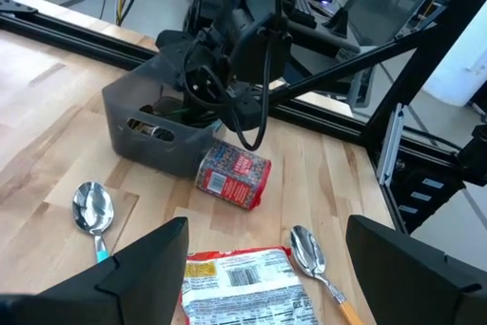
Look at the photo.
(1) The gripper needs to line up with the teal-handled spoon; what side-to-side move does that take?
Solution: 6.3 inches left
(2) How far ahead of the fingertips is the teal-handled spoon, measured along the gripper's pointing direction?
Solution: ~7.2 inches
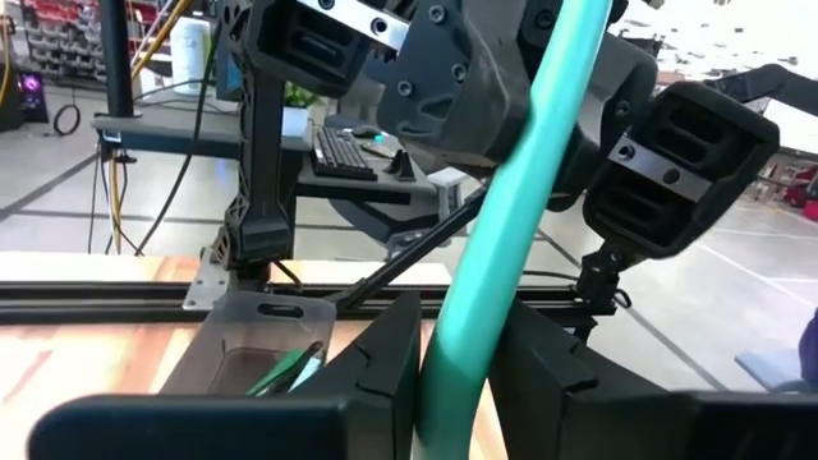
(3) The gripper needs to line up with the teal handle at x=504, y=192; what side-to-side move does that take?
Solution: 0.3 inches right
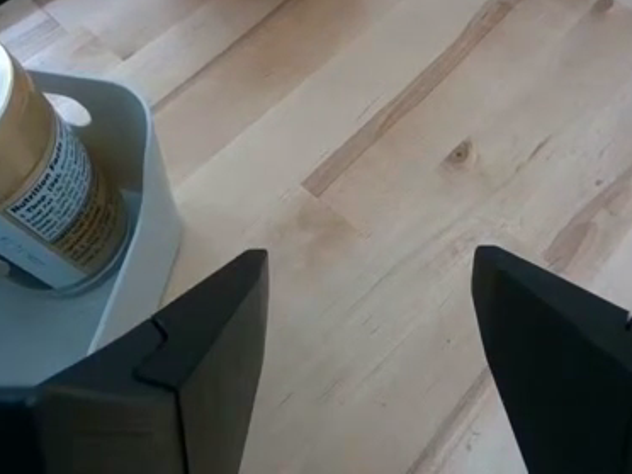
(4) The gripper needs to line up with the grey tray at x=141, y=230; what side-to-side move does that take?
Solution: 3.0 inches left
